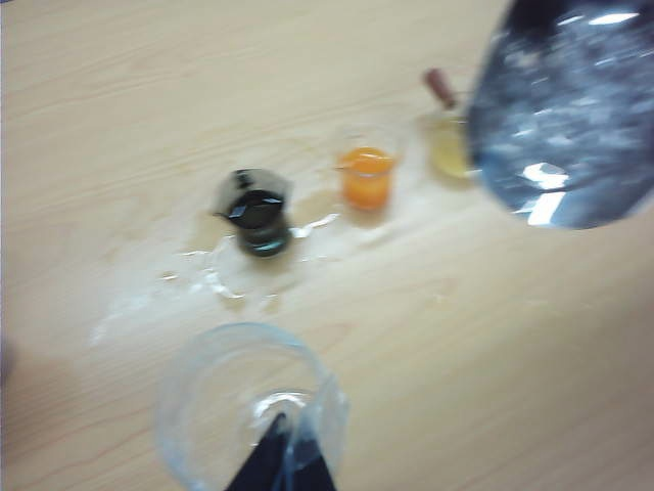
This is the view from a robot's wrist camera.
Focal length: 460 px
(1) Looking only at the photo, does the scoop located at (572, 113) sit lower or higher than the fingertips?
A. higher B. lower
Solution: A. higher
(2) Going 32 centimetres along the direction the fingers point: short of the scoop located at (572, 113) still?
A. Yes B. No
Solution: B. No
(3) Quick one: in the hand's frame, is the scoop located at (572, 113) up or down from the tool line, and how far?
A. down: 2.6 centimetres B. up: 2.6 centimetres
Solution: B. up: 2.6 centimetres
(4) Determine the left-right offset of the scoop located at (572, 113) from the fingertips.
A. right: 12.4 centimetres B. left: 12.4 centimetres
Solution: A. right: 12.4 centimetres
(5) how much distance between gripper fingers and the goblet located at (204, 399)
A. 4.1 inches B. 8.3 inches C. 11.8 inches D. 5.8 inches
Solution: C. 11.8 inches
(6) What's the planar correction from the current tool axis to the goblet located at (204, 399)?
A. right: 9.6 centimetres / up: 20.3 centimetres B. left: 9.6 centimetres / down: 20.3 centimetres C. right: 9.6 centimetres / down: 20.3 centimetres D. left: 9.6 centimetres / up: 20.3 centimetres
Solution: B. left: 9.6 centimetres / down: 20.3 centimetres
